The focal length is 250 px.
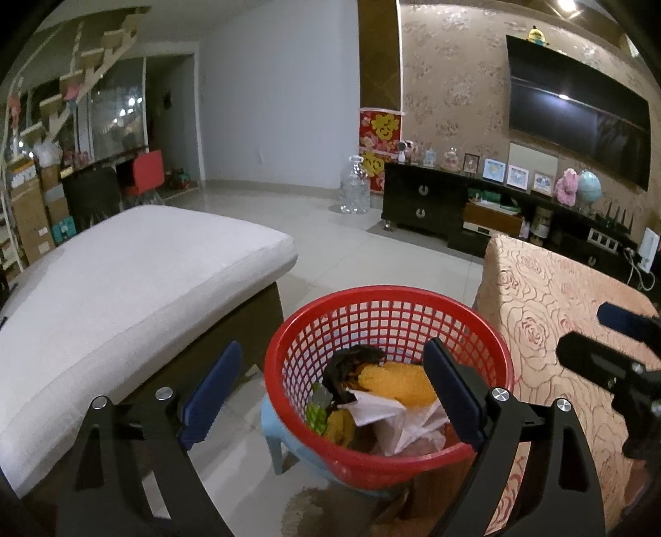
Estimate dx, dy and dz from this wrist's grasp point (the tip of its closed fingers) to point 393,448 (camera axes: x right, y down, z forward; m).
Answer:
(0.056, 0.118, 0.051)

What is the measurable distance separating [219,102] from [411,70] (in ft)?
7.624

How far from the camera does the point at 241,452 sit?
483mm

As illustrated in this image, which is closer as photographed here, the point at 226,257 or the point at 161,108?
the point at 226,257

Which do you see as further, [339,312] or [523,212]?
[523,212]

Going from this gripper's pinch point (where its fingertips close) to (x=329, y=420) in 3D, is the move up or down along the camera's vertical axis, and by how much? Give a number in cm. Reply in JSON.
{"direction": "down", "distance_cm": 9.5}

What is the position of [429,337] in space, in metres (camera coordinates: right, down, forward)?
(0.115, 0.072, 0.276)

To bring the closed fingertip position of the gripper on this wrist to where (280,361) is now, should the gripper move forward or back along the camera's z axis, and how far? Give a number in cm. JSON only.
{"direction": "forward", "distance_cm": 7.2}

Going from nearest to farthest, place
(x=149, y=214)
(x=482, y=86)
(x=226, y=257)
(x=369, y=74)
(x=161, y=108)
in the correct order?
(x=226, y=257) < (x=149, y=214) < (x=482, y=86) < (x=369, y=74) < (x=161, y=108)

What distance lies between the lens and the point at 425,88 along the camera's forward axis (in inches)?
53.47

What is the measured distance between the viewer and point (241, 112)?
2312mm

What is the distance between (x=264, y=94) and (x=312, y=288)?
2.215 metres

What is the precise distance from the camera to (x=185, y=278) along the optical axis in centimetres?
36.3

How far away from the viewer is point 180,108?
9.040 feet

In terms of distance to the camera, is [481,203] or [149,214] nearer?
[149,214]

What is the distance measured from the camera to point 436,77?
1.271 meters

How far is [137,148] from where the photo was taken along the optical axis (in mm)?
1845

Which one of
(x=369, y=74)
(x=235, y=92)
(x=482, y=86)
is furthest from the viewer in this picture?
(x=235, y=92)

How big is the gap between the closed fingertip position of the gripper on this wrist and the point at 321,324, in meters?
0.139

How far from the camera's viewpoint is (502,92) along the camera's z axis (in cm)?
106.9

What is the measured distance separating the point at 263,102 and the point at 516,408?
2844 millimetres

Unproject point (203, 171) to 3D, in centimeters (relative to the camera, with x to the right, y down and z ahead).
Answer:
(-183.3, -149.4, 313.1)

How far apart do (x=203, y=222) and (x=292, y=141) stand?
199.7 cm

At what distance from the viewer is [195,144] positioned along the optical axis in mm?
2919

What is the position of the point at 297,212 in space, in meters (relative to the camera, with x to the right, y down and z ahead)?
(-0.261, -0.482, 1.933)

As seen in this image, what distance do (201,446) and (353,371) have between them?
0.527 m

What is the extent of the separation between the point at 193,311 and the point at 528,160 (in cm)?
192.7
